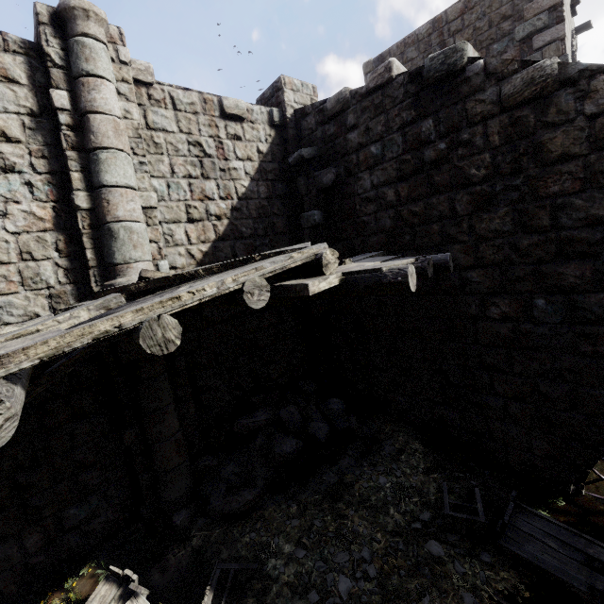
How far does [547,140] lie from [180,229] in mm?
6627

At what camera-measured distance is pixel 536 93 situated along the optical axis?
171 inches

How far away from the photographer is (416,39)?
1048 cm

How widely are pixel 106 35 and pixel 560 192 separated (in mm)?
8065

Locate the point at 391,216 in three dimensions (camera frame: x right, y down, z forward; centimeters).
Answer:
(191, -183, 647)

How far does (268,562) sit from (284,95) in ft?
33.2

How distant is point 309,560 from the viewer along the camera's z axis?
475 cm

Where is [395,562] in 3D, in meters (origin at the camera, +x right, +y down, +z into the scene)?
(1.41, 3.91, 4.54)

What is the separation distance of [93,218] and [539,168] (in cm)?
729

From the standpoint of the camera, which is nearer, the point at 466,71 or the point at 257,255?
the point at 257,255

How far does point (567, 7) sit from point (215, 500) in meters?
15.8

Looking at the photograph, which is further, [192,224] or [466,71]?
[192,224]

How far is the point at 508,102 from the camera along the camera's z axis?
181 inches

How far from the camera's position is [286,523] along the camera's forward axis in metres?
5.38

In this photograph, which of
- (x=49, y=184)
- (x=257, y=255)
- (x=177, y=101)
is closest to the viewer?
(x=257, y=255)

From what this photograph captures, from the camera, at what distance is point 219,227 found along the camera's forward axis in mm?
7137

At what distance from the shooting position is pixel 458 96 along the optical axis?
5125 millimetres

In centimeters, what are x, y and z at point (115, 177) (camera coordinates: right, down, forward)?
(-325, -216, 527)

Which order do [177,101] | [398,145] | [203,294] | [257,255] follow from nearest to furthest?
[203,294] → [257,255] → [398,145] → [177,101]

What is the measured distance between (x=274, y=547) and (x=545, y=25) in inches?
550

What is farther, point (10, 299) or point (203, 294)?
point (10, 299)

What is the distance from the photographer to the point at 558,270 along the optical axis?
4547 millimetres

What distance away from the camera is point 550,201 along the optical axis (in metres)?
4.47
